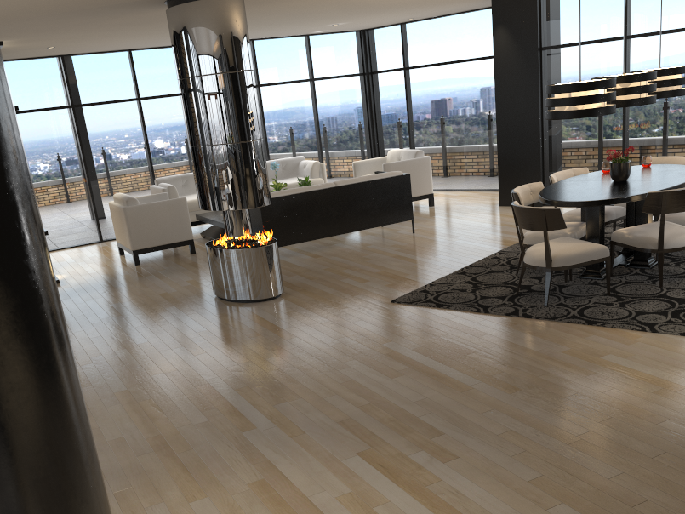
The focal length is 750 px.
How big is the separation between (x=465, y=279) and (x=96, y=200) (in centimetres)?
684

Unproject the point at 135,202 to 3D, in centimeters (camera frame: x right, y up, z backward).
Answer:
(-261, 68, -961)

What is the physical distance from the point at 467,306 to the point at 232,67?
2.89 metres

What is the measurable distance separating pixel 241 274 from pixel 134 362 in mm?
1631

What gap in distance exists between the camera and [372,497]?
3451 mm

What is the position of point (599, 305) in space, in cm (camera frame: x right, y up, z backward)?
(202, -38, -592)

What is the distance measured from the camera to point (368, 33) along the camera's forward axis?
1335 cm

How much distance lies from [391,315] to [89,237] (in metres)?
7.00

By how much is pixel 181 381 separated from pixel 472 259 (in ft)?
12.3

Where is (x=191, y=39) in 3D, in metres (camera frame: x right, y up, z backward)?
(-1.31, 1.87, -6.77)

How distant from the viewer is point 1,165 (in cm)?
198

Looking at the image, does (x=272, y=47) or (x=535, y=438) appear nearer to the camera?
(x=535, y=438)

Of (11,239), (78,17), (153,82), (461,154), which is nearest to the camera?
(11,239)

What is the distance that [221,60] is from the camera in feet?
22.0

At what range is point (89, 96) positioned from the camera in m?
11.5

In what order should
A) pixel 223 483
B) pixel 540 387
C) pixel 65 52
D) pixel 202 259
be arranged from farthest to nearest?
pixel 65 52 > pixel 202 259 > pixel 540 387 > pixel 223 483

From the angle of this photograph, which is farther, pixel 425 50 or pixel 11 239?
pixel 425 50

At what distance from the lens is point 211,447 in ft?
13.7

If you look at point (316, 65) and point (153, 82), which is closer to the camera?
point (153, 82)

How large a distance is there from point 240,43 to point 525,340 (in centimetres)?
355

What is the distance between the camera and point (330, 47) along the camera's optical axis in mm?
13198

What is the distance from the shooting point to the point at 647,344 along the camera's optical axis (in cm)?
502

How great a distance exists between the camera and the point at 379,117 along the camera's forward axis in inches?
538
